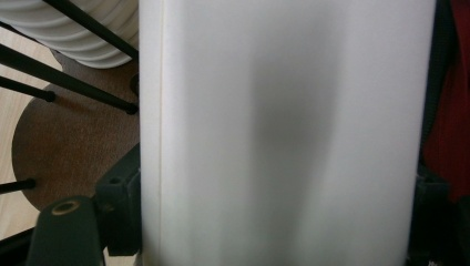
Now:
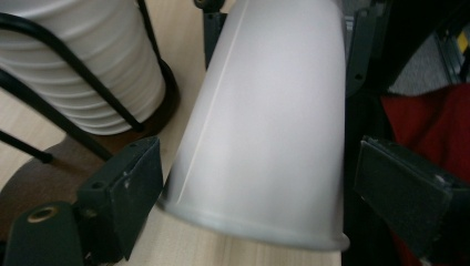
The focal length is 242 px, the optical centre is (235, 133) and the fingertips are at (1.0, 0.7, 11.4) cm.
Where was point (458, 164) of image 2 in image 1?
out of view
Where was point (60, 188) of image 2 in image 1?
[70, 129]
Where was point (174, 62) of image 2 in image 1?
out of view
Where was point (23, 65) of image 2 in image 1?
out of view
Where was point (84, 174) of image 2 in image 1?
[91, 114]
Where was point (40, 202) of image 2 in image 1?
[54, 142]
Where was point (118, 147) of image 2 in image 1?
[121, 82]
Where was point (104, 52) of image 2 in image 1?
out of view
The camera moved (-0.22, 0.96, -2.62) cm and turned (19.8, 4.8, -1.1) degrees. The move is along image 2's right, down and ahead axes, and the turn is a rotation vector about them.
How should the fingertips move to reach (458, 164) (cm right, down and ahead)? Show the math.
Same point in image 1: out of view, so can't triangulate
Estimated depth ≈ 21.5 cm
Right of the camera ≈ 20.1 cm
Down from the camera ≈ 2.8 cm
From the fingertips = (right, down, depth) − fingertips = (20.1, 2.8, 21.5) − (1.0, 0.7, 11.4) = (19.1, 2.1, 10.1) cm
Between the fingers? no
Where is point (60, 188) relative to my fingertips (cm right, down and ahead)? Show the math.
Same point in image 1: (70, 129)
Lens distortion: small
Without the rotation = (70, 129) rotated by (-19.8, -4.8, 1.1) degrees = (27, 214)
Shift in x = 27 − 60 = -33 px
Pixels from centre = 27 − 235 = -208 px
Depth = (focal length × move right − pixels from centre × move ahead) / shift = (242 × (-0.22) − (-208) × (-2.62)) / (-33) = (-53.24 − 544.96) / (-33) = -598.2 / (-33) = 18.1 cm
Right of the camera ≈ -13.3 cm
Down from the camera ≈ 4.2 cm
From the fingertips = (right, down, depth) − fingertips = (-13.3, 4.2, 18.1) − (1.0, 0.7, 11.4) = (-14.3, 3.5, 6.7) cm
Between the fingers? no
